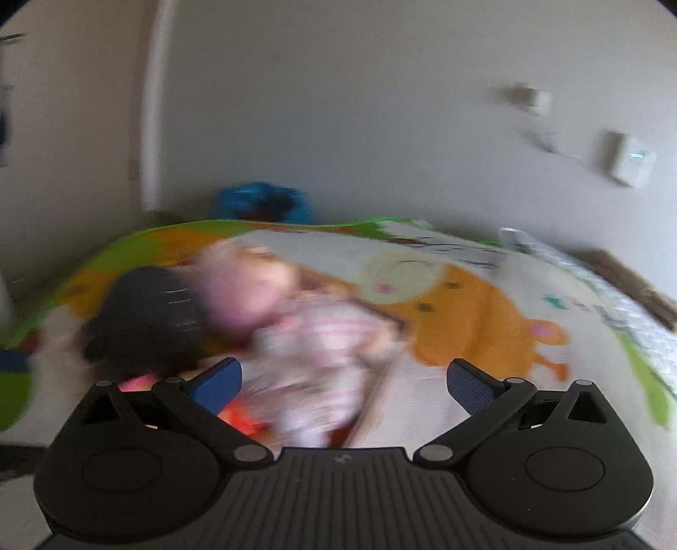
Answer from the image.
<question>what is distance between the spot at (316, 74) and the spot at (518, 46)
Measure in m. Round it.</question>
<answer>0.66</answer>
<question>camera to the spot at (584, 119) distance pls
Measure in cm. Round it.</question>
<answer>66</answer>
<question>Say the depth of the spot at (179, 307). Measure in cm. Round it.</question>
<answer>16</answer>
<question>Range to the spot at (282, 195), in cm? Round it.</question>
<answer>108</answer>
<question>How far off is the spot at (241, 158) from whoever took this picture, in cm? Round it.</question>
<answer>111</answer>
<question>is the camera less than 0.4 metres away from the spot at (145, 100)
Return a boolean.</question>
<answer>False</answer>
